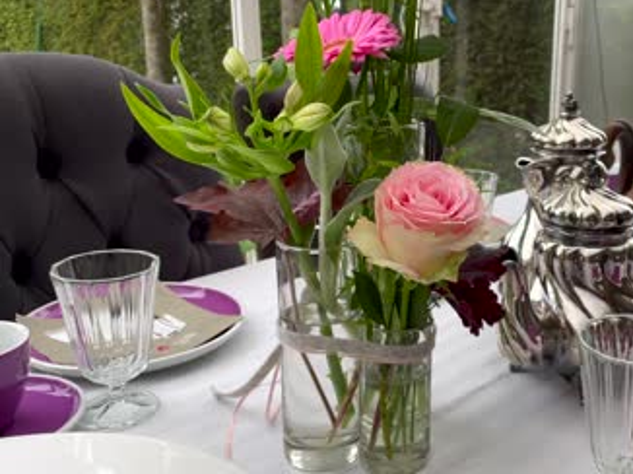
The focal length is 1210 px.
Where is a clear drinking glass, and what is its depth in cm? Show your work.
Location: (109, 329)
Edges: (101, 251), (119, 428)
Size in the image = sqrt((119 - 101)^2 + (428 - 251)^2) = 178 px
Real size: about 14.8 cm
Distance from the camera = focal length * real size / size in the image = 1210 * 14.8 / 178 = 100.6 cm
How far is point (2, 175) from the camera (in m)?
1.39
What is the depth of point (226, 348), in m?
1.16
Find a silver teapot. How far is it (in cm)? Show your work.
Location: (579, 241)
Edges: (548, 368), (610, 125)
Size in the image = sqrt((610 - 548)^2 + (368 - 125)^2) = 251 px
Real size: about 21.9 cm
Distance from the camera = focal length * real size / size in the image = 1210 * 21.9 / 251 = 105.6 cm
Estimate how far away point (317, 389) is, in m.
0.94
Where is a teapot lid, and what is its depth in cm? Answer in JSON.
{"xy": [585, 204], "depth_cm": 103.7}
